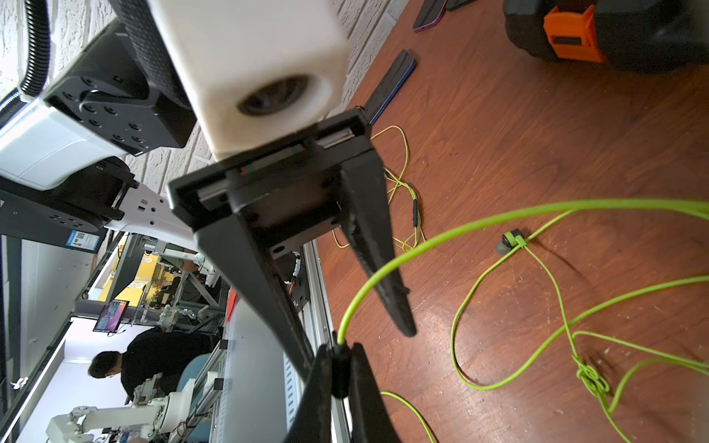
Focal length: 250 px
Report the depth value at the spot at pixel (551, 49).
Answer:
about 22 cm
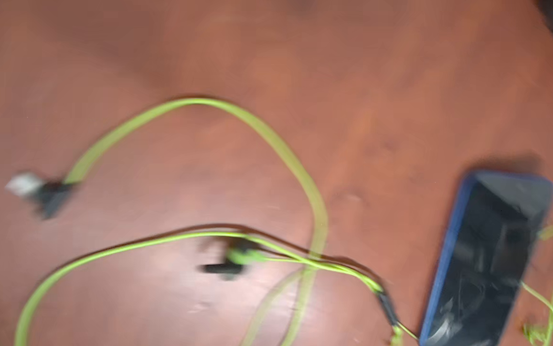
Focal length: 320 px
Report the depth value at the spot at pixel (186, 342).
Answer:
about 21 cm
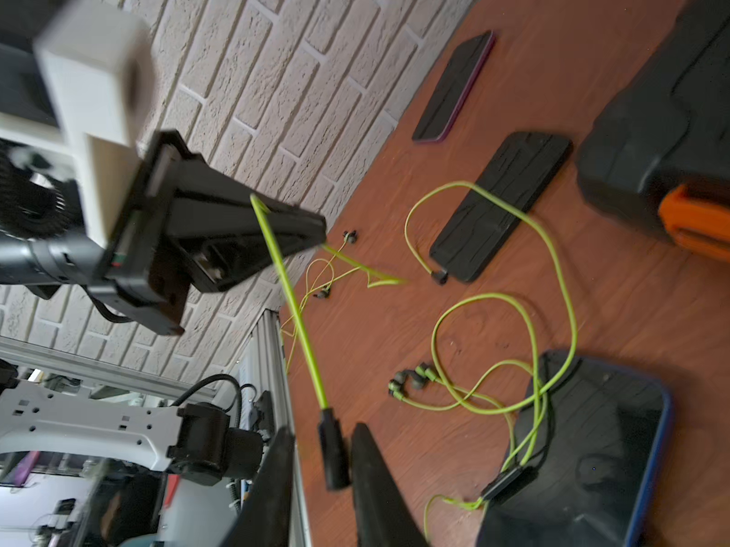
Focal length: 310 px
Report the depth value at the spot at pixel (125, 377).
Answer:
about 65 cm
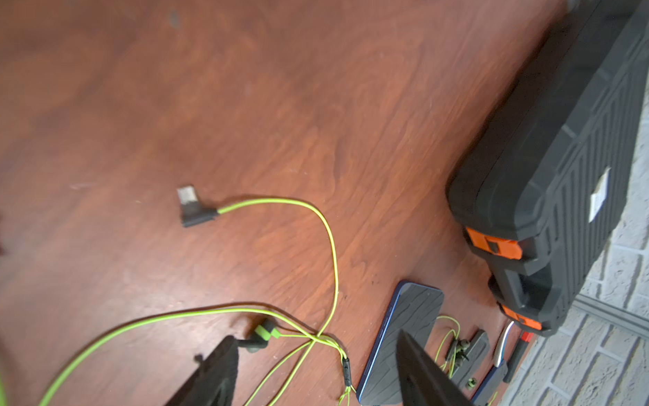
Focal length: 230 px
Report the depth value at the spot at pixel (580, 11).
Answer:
about 28 cm
